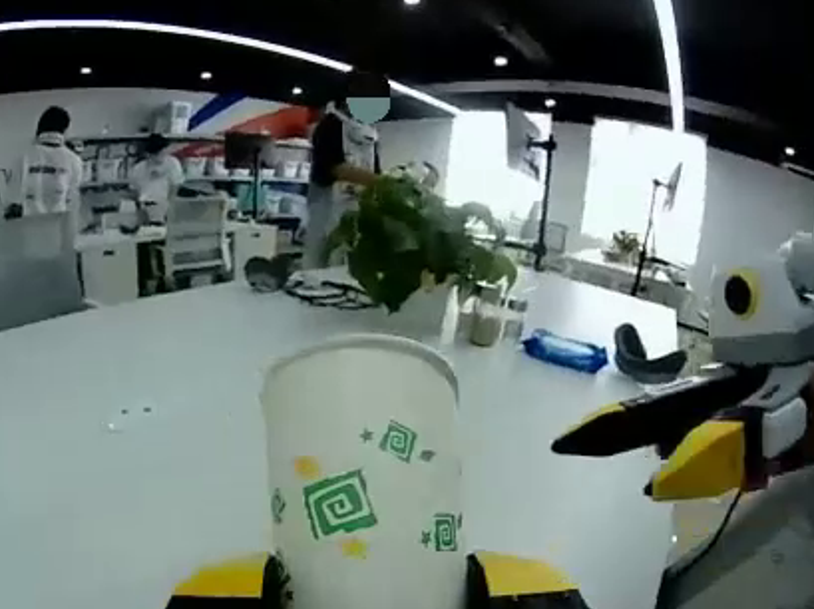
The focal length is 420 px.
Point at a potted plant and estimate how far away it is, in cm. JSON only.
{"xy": [408, 245], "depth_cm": 74.8}
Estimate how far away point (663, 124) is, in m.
3.80
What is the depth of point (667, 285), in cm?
261.1
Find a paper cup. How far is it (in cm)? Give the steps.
Location: (361, 408)
Endpoints: (269, 494), (458, 485)
Apparent size = sqrt((458 - 269)^2 + (494 - 485)^2) = 189 px
Physical size ≈ 5.0 cm
Depth = focal length * physical size / apparent size = 420 * 5.0 / 189 = 11.1 cm
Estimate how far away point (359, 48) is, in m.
4.14
